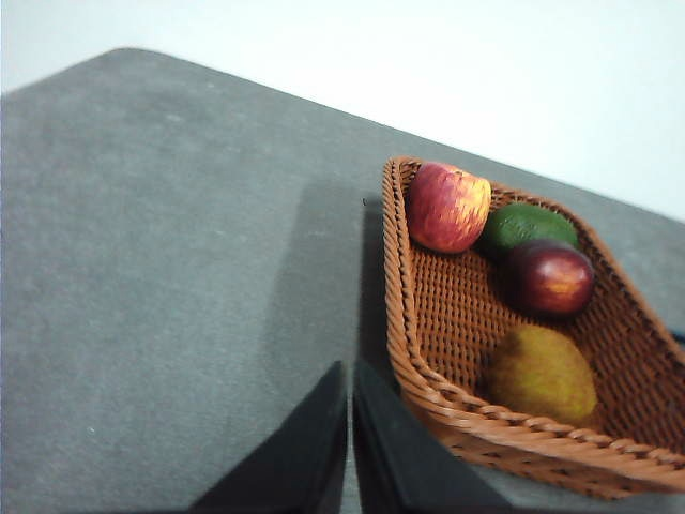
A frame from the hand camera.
The wicker basket at pixel <447, 315> lies ahead of the gripper tips, along the gripper axis, by 20.7 cm.
Aligning the TCP with the wicker basket at pixel <447, 315> requires a shift to the right.
